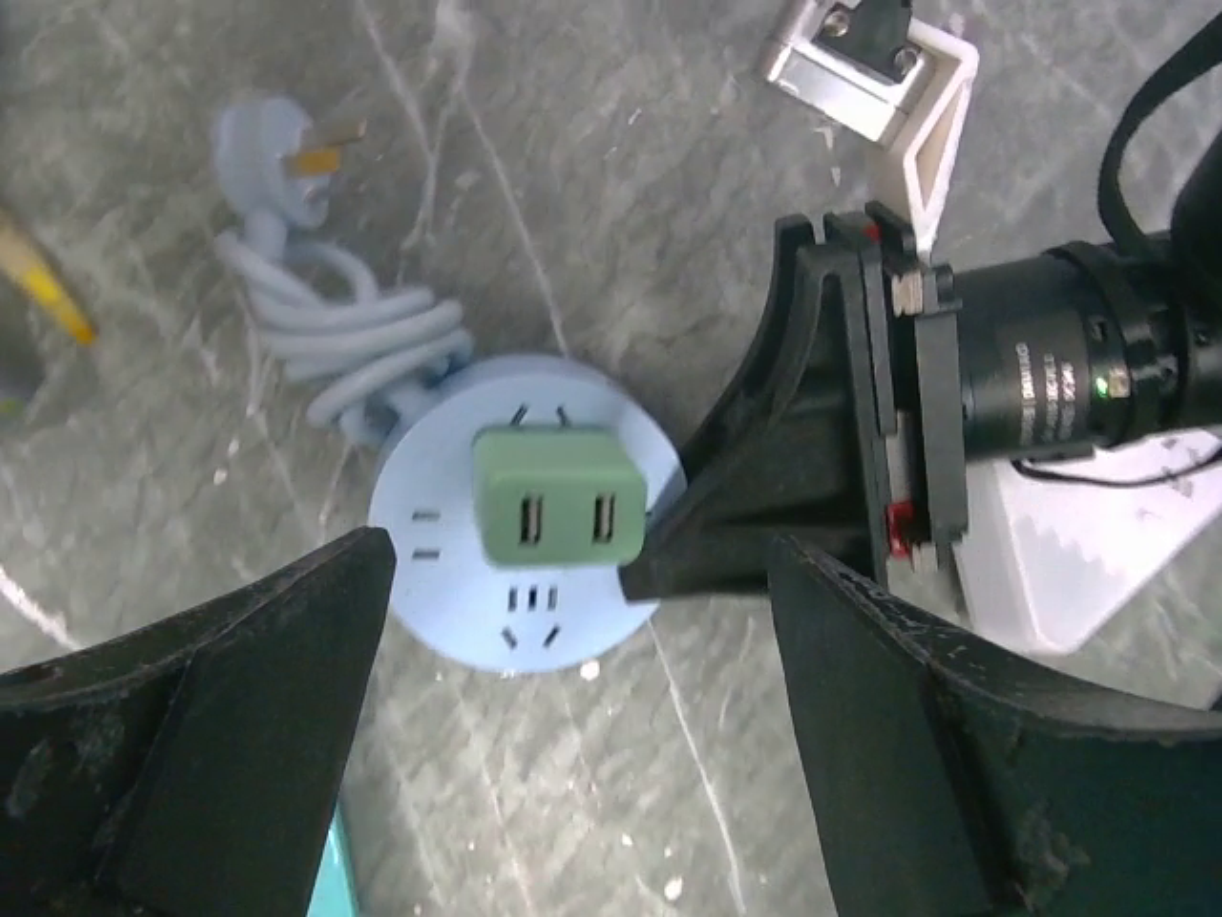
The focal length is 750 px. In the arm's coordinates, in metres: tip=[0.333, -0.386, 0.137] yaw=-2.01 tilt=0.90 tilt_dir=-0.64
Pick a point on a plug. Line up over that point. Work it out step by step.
Plug: at (558, 488)
Where the gripper would land: (582, 541)
Offset right in the picture: about -0.007 m
Offset up in the picture: about 0.013 m
Picture right, in the arm's axes = (cos(yaw), sin(yaw)) = (cos(-2.01), sin(-2.01)) = (-0.425, -0.905)
Picture up, in the arm's axes = (-sin(yaw), cos(yaw)) = (0.905, -0.425)
Move = offset right * picture right + offset up * picture up = -0.007 * (-0.425, -0.905) + 0.013 * (0.905, -0.425) = (0.015, 0.001) m
Goal = tip + move = (0.333, -0.386) + (0.015, 0.001) = (0.348, -0.385) m
Distance to move = sqrt(0.015^2 + 0.001^2) = 0.015 m
Lined up to begin with (within 0.02 m)? 0.015 < 0.02, so yes
